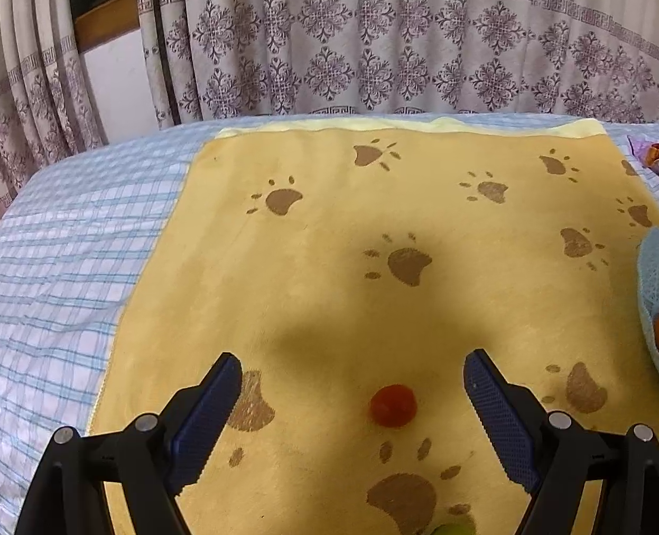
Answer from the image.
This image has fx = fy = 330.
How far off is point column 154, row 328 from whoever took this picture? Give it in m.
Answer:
0.240
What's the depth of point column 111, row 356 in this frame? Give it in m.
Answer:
0.225
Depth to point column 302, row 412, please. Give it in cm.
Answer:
19.6
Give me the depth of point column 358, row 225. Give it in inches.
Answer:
12.2
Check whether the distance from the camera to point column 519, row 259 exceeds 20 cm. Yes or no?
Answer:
yes
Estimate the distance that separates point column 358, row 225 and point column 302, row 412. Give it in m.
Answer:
0.183
